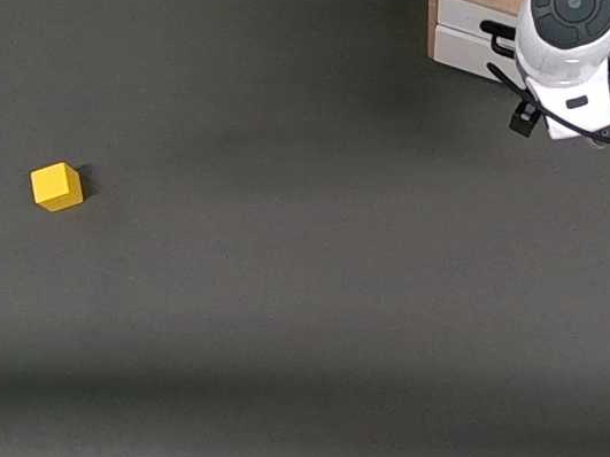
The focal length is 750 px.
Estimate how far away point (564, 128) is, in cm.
70.3
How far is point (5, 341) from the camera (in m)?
1.02
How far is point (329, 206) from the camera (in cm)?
108.2
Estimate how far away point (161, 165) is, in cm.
111.3
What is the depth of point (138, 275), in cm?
105.4
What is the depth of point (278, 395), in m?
0.99
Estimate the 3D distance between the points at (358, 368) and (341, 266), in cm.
13.8
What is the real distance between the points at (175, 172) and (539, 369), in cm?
58.6
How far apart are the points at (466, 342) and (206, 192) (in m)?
0.43
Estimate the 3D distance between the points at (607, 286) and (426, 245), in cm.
25.2
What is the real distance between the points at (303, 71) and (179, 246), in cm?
32.0
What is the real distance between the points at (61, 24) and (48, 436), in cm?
62.1
